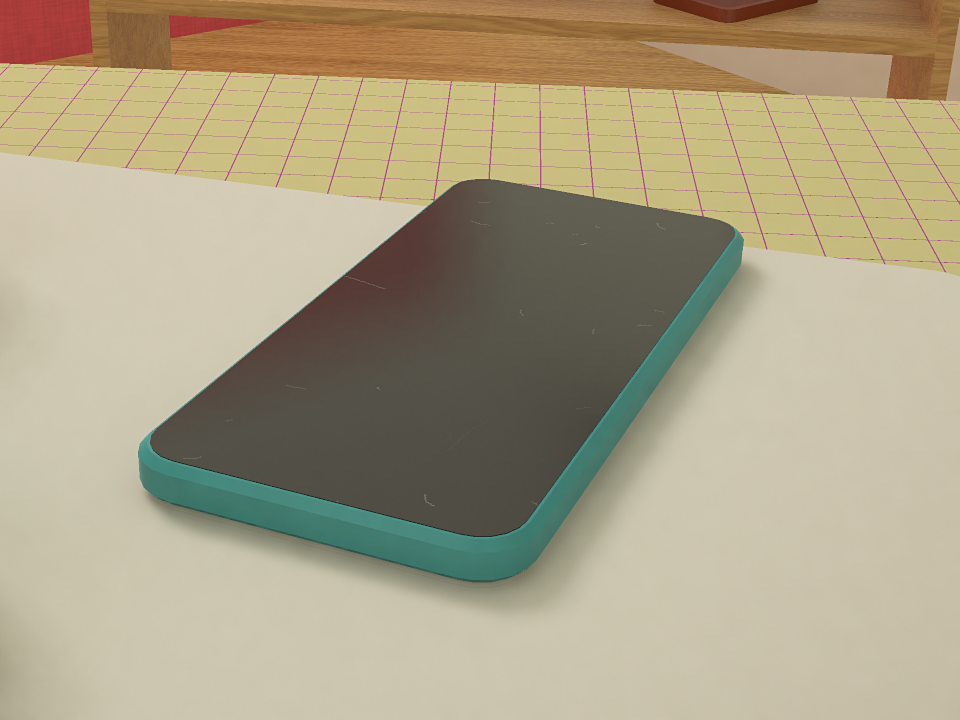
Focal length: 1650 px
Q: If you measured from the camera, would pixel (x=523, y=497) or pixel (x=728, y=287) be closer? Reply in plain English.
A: Looking at pixel (x=523, y=497) and pixel (x=728, y=287), what sits nearer the lens is pixel (x=523, y=497).
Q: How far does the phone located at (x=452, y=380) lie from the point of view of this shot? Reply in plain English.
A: The estimated depth of the phone located at (x=452, y=380) from the camera is 29.6cm.
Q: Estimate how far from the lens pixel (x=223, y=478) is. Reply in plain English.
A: Pixel (x=223, y=478) lies at roughly 26.5cm from the camera.
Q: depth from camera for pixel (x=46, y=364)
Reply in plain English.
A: Along the camera's viewing axis, pixel (x=46, y=364) is 31.4cm out.
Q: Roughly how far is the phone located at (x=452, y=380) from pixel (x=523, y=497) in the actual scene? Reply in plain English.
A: The phone located at (x=452, y=380) and pixel (x=523, y=497) sit about 4.1cm from each other.
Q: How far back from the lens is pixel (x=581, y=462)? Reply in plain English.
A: The distance between the camera and pixel (x=581, y=462) comes out to 27.4cm.
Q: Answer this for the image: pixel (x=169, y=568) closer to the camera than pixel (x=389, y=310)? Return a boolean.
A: True
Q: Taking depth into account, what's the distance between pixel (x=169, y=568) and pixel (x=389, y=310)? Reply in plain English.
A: Pixel (x=169, y=568) and pixel (x=389, y=310) are 8.4cm apart.
